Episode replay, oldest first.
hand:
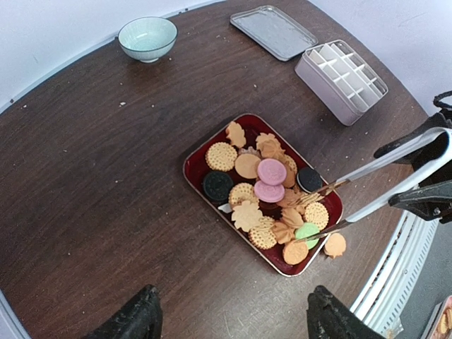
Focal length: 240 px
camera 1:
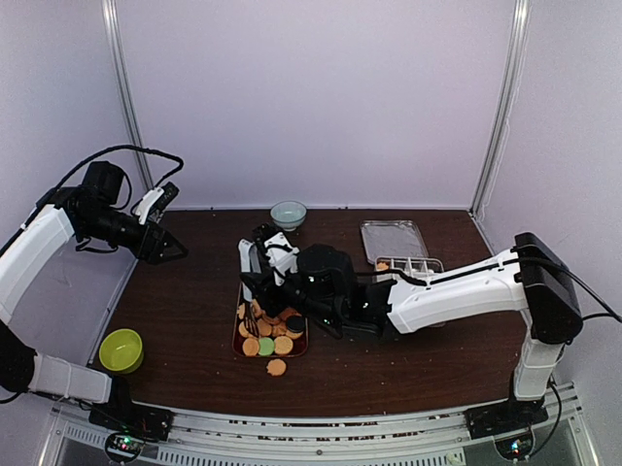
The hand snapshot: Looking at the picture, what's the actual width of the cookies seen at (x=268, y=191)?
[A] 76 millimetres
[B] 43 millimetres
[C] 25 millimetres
C
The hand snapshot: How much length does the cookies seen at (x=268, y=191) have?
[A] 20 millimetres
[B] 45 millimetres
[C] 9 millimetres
B
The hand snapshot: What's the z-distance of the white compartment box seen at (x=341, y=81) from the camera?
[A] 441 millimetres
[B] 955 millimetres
A
